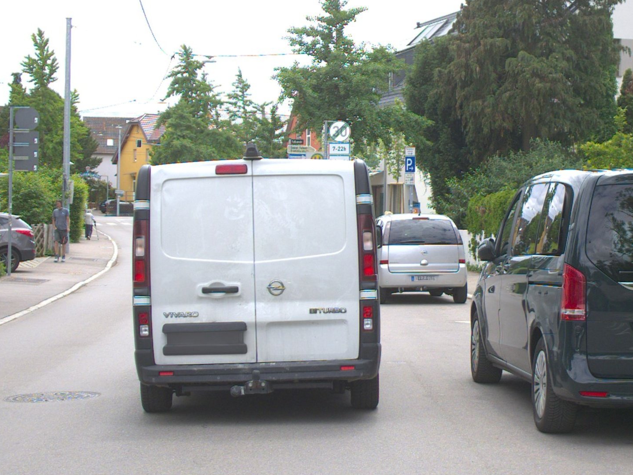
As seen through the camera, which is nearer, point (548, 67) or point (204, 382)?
point (204, 382)

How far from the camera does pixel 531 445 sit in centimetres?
1007

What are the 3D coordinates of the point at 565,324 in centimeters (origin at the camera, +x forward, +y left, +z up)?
(996, -164, -57)

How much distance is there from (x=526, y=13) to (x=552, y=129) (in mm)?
4847

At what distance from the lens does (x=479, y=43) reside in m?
44.6

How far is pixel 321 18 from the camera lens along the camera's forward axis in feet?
141

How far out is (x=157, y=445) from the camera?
10.1m

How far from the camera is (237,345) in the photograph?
10.8 metres

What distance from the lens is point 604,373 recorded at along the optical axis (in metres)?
9.73

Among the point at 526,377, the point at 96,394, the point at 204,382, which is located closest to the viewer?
the point at 204,382

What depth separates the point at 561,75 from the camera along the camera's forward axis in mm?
42865

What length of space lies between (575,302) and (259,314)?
2.25 meters

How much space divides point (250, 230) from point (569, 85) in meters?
33.5

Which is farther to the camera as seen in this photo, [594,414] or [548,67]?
[548,67]

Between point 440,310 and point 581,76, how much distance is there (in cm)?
2150

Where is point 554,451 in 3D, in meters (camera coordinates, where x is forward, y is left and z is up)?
(9.78, -1.54, -1.38)

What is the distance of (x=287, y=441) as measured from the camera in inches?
404

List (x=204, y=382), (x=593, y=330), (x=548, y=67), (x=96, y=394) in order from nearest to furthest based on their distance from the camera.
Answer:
(x=593, y=330)
(x=204, y=382)
(x=96, y=394)
(x=548, y=67)

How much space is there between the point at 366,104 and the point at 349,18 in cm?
288

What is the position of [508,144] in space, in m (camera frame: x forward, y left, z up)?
(46.07, -5.86, 2.81)

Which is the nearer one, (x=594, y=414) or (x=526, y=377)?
(x=594, y=414)

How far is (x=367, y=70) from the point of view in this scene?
42160 mm

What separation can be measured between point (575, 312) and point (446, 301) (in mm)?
17863
